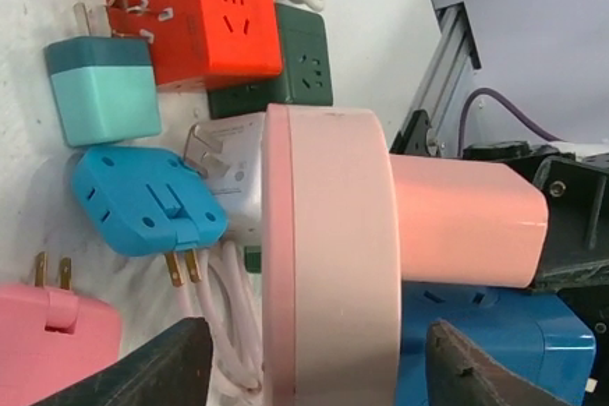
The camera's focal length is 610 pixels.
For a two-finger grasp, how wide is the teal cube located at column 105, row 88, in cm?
I'd say 4.5 cm.

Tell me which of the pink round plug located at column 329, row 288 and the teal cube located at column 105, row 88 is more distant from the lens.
the teal cube

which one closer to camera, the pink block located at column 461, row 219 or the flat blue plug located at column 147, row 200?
It's the pink block.

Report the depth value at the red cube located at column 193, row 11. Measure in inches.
Around 10.6 in.

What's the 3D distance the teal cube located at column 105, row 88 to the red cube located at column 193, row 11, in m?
roughly 0.052 m

